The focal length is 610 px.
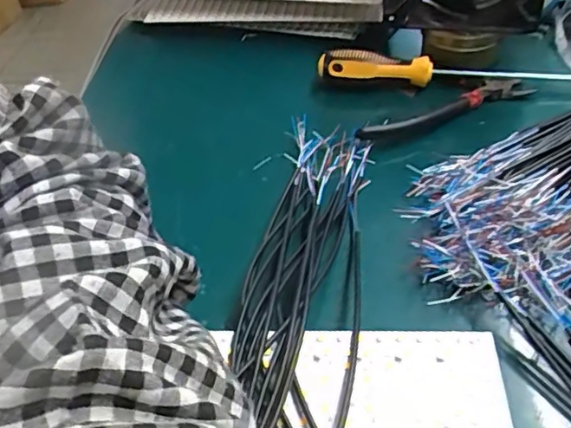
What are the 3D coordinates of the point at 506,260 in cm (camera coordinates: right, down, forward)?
(11.7, 2.4, 32.2)

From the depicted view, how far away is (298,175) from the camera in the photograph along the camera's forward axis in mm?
392

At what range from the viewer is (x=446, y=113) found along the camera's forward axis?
17.32 inches

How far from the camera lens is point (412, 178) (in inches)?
15.32

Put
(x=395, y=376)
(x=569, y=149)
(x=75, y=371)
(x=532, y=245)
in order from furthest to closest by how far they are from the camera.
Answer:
1. (x=569, y=149)
2. (x=532, y=245)
3. (x=395, y=376)
4. (x=75, y=371)

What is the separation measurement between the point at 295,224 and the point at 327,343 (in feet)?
0.312

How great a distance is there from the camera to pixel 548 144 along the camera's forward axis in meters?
0.365

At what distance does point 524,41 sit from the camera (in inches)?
19.96

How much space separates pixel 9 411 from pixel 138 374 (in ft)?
0.113

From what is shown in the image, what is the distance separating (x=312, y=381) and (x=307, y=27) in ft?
1.211

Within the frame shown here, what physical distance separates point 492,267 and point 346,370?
105 millimetres

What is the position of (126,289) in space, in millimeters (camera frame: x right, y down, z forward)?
(-55, 26, 212)

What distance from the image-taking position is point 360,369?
0.268 meters

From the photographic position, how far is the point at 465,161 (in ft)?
1.247

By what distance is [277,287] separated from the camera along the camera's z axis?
309mm

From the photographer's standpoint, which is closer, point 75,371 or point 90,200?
point 75,371

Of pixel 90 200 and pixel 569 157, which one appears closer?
pixel 90 200

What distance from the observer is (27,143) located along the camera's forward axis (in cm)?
24.8

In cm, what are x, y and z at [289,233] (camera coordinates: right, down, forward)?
(0.2, 1.1, 34.9)

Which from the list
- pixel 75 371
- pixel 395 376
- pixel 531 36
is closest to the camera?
pixel 75 371

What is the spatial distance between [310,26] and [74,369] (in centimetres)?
43.7

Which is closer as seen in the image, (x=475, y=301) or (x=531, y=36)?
(x=475, y=301)

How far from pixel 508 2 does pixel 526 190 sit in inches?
7.48
